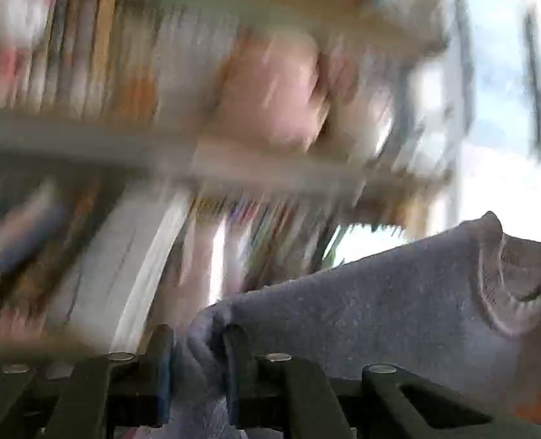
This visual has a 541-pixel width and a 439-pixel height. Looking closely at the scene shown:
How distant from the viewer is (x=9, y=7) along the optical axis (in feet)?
1.676

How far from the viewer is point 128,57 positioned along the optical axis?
0.678 meters

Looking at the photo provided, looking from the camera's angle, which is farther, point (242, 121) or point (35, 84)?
point (242, 121)

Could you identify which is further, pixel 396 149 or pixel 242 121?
pixel 396 149

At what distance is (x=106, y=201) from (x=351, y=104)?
45.3cm

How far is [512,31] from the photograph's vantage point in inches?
75.52

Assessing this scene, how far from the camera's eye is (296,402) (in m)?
0.082

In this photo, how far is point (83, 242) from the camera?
60.1cm

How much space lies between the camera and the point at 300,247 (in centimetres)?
77.6

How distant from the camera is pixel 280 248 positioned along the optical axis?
2.474 feet

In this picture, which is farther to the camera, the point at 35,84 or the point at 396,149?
the point at 396,149

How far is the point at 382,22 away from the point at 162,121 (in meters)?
0.473

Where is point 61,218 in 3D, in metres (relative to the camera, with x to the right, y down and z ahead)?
(-0.274, -0.001, 0.591)

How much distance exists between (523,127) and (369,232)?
151.3 centimetres

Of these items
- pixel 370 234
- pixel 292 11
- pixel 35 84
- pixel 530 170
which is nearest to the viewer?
pixel 35 84

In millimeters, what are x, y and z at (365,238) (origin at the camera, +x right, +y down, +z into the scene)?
(172, 33, 852)

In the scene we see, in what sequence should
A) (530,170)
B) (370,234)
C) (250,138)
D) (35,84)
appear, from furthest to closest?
(530,170), (370,234), (250,138), (35,84)

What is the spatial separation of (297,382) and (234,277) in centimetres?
61.4

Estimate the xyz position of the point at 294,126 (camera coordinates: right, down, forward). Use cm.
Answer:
(3.7, -13.8, 70.6)

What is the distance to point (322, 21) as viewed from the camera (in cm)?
79.6

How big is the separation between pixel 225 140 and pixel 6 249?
32.7 centimetres

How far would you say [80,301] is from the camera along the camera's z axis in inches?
22.52

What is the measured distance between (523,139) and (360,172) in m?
1.549
